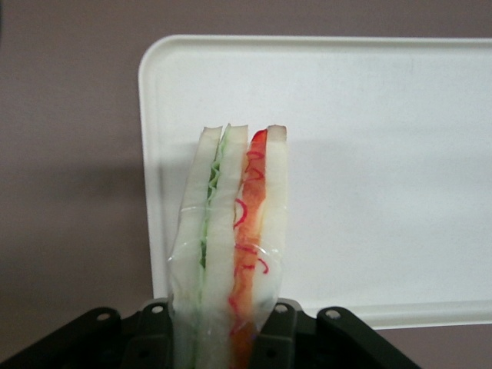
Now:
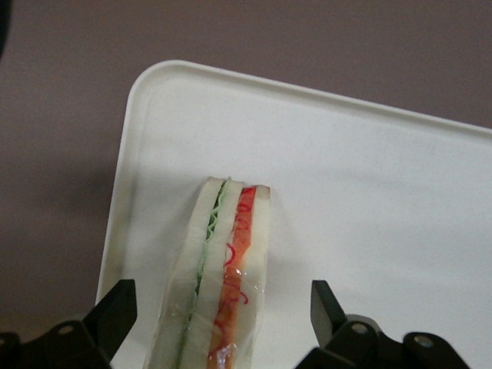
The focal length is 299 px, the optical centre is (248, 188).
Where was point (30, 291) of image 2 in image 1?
[97, 254]
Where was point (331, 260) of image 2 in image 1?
[337, 184]
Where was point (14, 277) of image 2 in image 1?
[82, 245]
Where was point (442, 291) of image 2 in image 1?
[437, 192]
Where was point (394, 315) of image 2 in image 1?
[399, 220]
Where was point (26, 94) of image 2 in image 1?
[53, 93]
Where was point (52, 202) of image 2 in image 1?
[96, 179]
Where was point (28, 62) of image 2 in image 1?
[48, 65]
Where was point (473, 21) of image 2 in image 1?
out of view
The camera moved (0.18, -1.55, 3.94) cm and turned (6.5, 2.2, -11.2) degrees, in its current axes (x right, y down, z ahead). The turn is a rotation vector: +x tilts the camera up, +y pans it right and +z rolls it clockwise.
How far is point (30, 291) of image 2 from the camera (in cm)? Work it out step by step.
Same point in image 1: (97, 254)
Lens distortion: small
Corrected for the turn = (97, 254) rotated by (-6.5, -2.2, 11.2) degrees = (64, 259)
Shift in x = 64 - 30 = 34 px
Pixels from centre = 64 - 248 = -184 px
Depth = (focal length · move right - pixels from centre · move ahead) / shift = (299 · 0.18 - (-184) · 3.94) / 34 = (53.82 - (-724.96)) / 34 = 778.78 / 34 = 22.9 cm
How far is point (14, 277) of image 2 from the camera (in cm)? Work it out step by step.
Same point in image 1: (82, 245)
Lens distortion: small
Corrected for the turn = (82, 245) rotated by (-6.5, -2.2, 11.2) degrees = (51, 246)
Shift in x = 51 - 14 = 37 px
Pixels from centre = 51 - 248 = -197 px
Depth = (focal length · move right - pixels from centre · move ahead) / shift = (299 · 0.18 - (-197) · 3.94) / 37 = (53.82 - (-776.18)) / 37 = 830 / 37 = 22.4 cm
